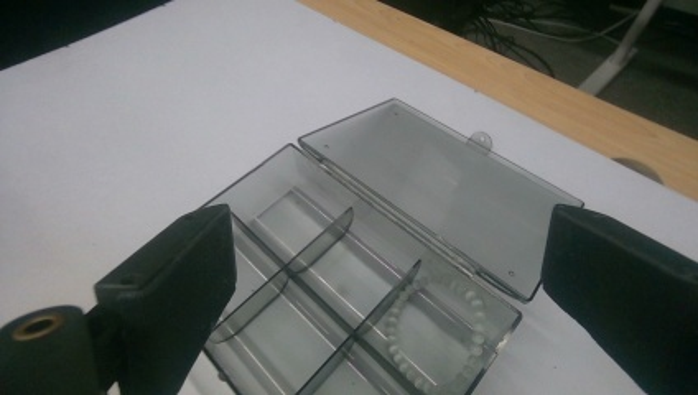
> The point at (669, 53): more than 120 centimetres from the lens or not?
Yes.
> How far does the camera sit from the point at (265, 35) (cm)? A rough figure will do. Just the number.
43
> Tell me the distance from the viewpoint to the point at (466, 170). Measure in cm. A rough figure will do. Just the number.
29
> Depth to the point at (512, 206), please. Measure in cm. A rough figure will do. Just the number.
27
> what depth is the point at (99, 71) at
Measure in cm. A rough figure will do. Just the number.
39
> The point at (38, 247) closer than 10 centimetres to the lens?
No.
